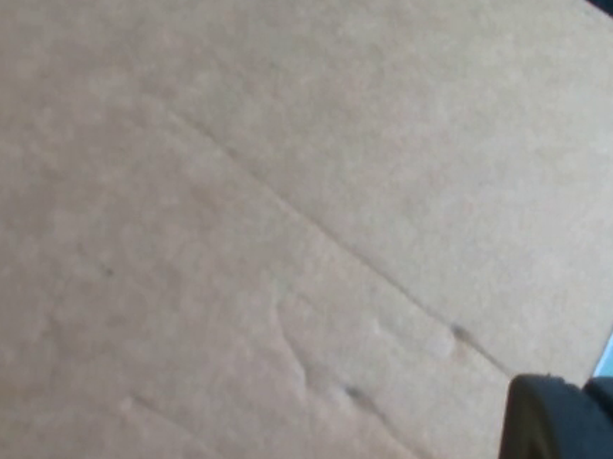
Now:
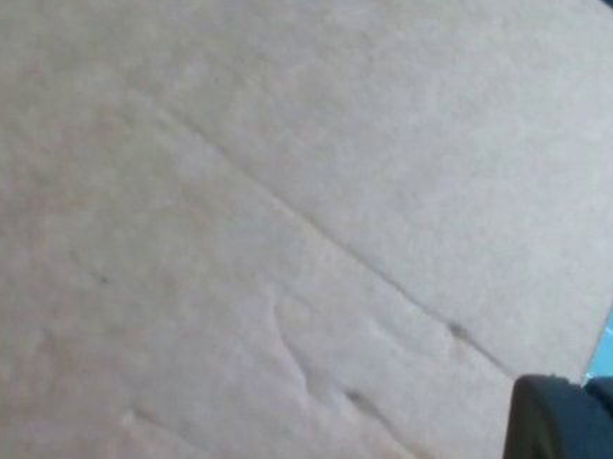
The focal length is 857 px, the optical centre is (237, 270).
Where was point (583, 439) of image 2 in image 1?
on the gripper
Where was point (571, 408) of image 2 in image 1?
on the gripper
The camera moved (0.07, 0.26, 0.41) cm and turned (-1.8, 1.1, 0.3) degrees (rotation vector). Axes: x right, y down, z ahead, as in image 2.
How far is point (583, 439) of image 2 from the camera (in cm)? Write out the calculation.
Same point in image 1: it moves with the camera, so can't triangulate
Depth ≈ 9.7 cm
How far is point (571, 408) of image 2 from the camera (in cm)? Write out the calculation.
Same point in image 1: it moves with the camera, so can't triangulate
Depth ≈ 10.8 cm
